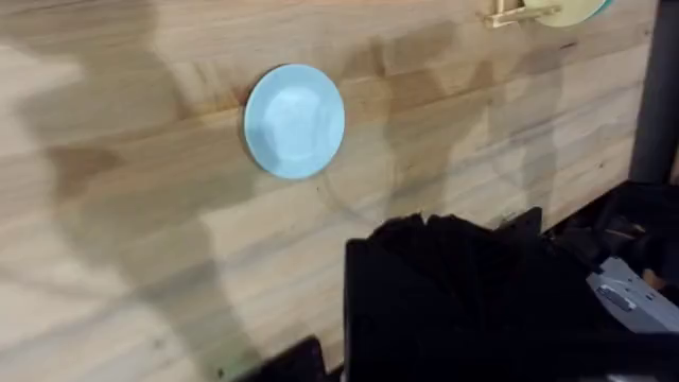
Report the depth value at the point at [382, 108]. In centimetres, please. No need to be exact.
46 cm

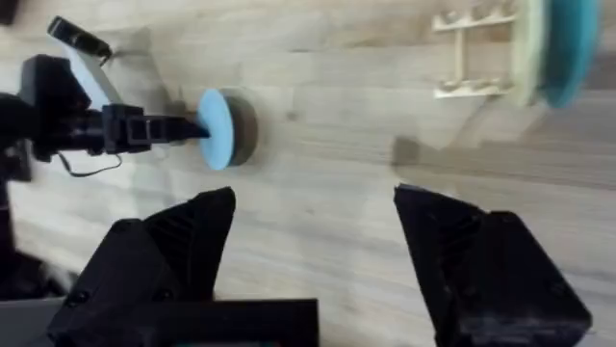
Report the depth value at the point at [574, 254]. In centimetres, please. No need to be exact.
34 cm

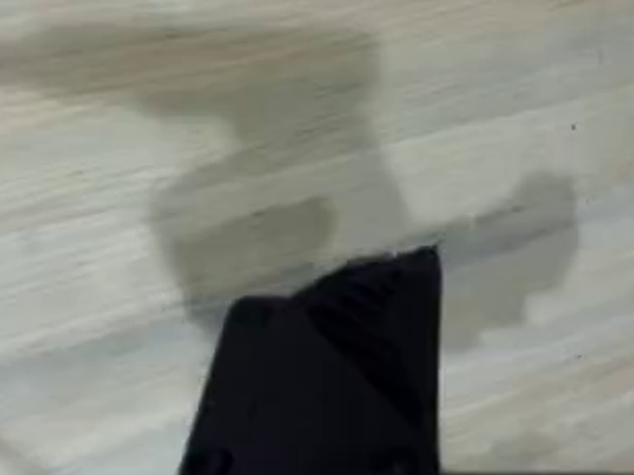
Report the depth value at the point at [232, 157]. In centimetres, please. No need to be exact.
34 cm

